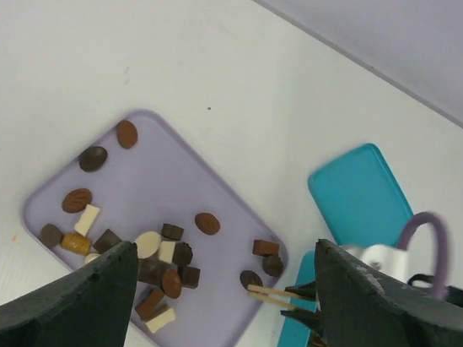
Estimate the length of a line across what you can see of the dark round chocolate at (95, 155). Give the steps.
True size ≈ 3.6 cm
Edge pixels: (82, 169), (103, 147)
Apparent size = √((103 − 82)² + (169 − 147)²) = 30 px
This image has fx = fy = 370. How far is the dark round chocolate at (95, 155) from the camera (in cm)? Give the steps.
Depth = focal length × true size ÷ apparent size = 370 × 3.6 ÷ 30 = 44.4 cm
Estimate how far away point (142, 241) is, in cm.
43.7
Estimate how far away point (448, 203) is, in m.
0.741
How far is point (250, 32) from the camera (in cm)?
61.3
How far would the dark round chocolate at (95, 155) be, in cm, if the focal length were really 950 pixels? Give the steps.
Depth = focal length × true size ÷ apparent size = 950 × 3.6 ÷ 30 = 114.0 cm
